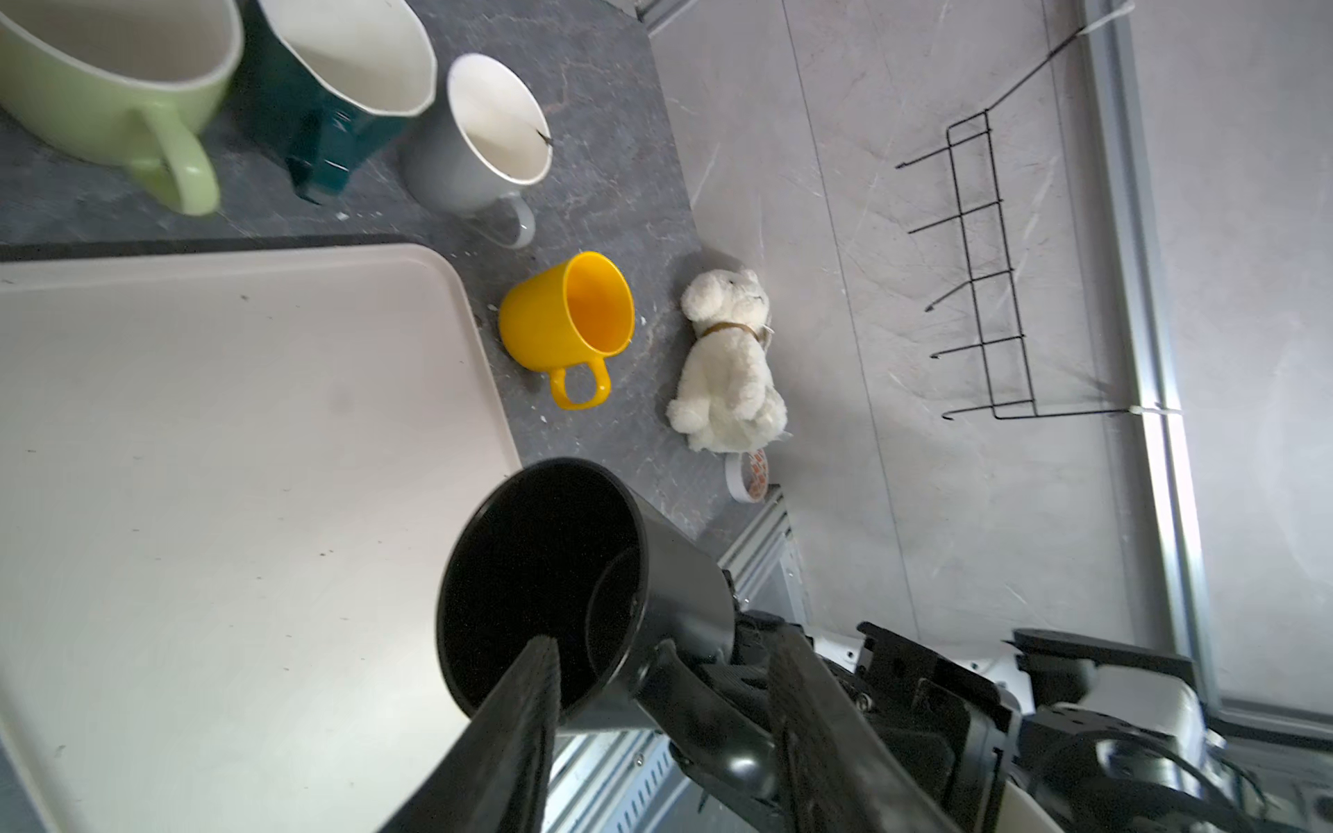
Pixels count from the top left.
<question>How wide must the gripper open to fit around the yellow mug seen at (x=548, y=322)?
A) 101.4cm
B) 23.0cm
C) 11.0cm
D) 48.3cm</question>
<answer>C)</answer>
